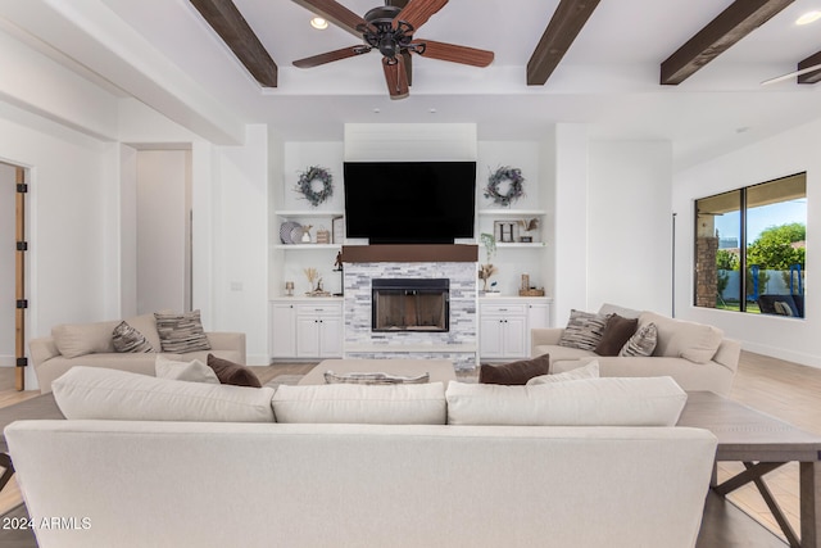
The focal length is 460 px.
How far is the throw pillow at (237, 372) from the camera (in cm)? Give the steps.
Edge pixels: (207, 364), (261, 384)
Actual size ~ 23.7 cm
Size in pixels = sqrt((261 - 207)**2 + (384 - 364)**2) = 58 px
Depth = focal length * actual size / size in pixels = 460 * 23.7 / 58 = 188.0 cm
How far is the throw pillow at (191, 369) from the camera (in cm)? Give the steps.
Edge pixels: (154, 368), (216, 374)
Actual size ~ 25.5 cm
Size in pixels = sqrt((216 - 154)**2 + (374 - 368)**2) = 62 px
Depth = focal length * actual size / size in pixels = 460 * 25.5 / 62 = 189.2 cm
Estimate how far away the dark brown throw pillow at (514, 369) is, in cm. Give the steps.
Edge pixels: (478, 377), (549, 366)
Actual size ~ 29.5 cm
Size in pixels = sqrt((549 - 478)**2 + (377 - 366)**2) = 72 px
Depth = focal length * actual size / size in pixels = 460 * 29.5 / 72 = 188.5 cm
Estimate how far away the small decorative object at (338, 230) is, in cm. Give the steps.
Edge pixels: (338, 216), (338, 244)
Actual size ~ 38.1 cm
Size in pixels = 244 - 216 = 28 px
Depth = focal length * actual size / size in pixels = 460 * 38.1 / 28 = 625.9 cm
